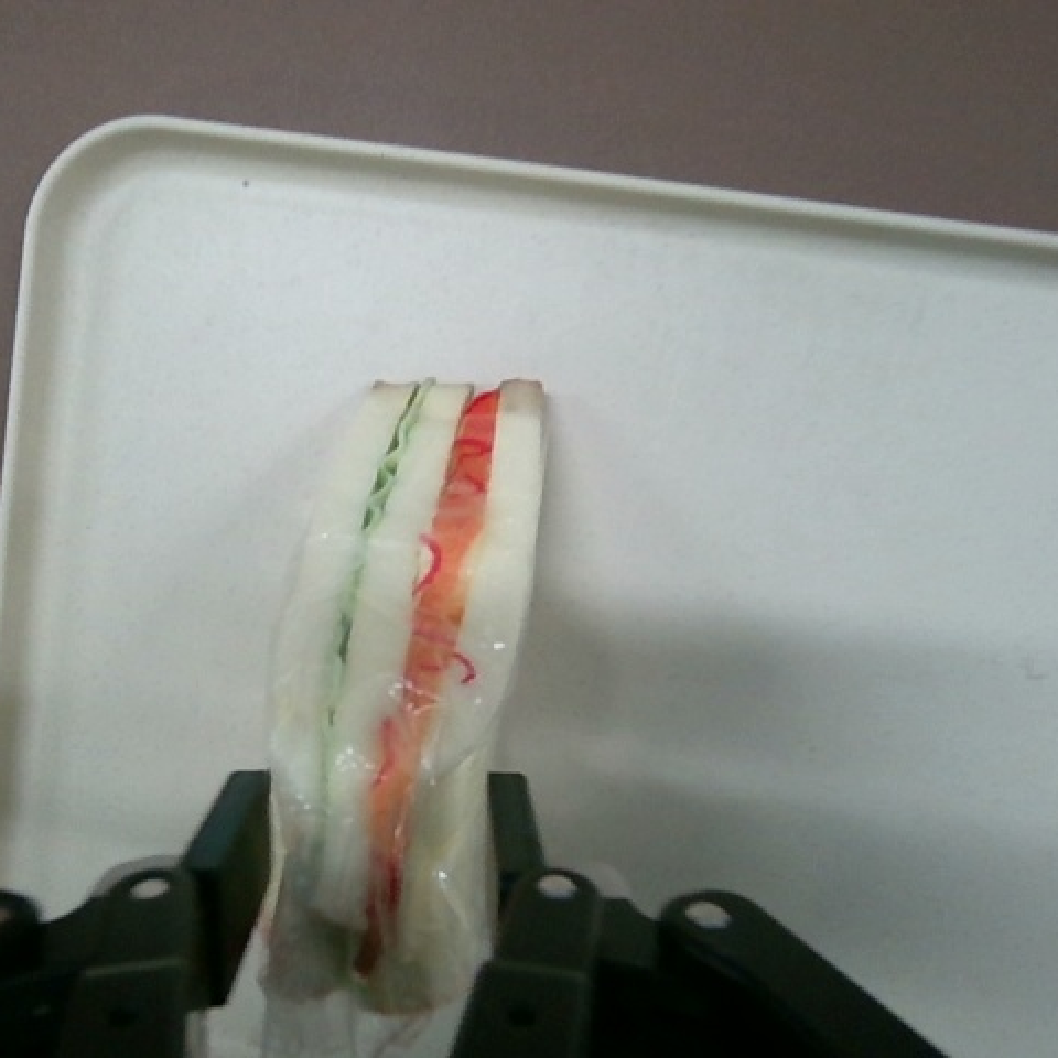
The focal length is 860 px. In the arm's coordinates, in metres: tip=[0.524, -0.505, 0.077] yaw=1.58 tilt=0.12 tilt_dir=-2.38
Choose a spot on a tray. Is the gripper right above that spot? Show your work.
Tray: pixel (792, 441)
Spot straight below the gripper: (381, 814)
Offset right in the image ~ 0.099 m
Offset up in the image ~ 0.072 m
Image right, in the arm's axes = (cos(yaw), sin(yaw)) = (cos(1.58), sin(1.58)) = (-0.009, 1.000)
Image up, in the arm's axes = (-sin(yaw), cos(yaw)) = (-1.000, -0.009)
Move = offset right * image right + offset up * image up = 0.099 * (-0.009, 1.000) + 0.072 * (-1.000, -0.009) = (-0.073, 0.098) m
New position = tip + move = (0.524, -0.505) + (-0.073, 0.098) = (0.451, -0.407) m
Distance to move = sqrt((-0.073)**2 + 0.098**2) = 0.122 m
Lined up (within 0.02 m)? 0.122 >= 0.02, so no
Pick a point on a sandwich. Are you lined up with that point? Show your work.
Sandwich: pixel (408, 640)
Spot straight below the gripper: (381, 814)
Offset right in the image ~ 0.006 m
Offset up in the image ~ 0.035 m
Image right, in the arm's axes = (cos(yaw), sin(yaw)) = (cos(1.58), sin(1.58)) = (-0.009, 1.000)
Image up, in the arm's axes = (-sin(yaw), cos(yaw)) = (-1.000, -0.009)
Move = offset right * image right + offset up * image up = 0.006 * (-0.009, 1.000) + 0.035 * (-1.000, -0.009) = (-0.035, 0.006) m
New position = tip + move = (0.524, -0.505) + (-0.035, 0.006) = (0.489, -0.499) m
Distance to move = sqrt((-0.035)**2 + 0.006**2) = 0.036 m
Lined up (within 0.02 m)? 0.036 >= 0.02, so no
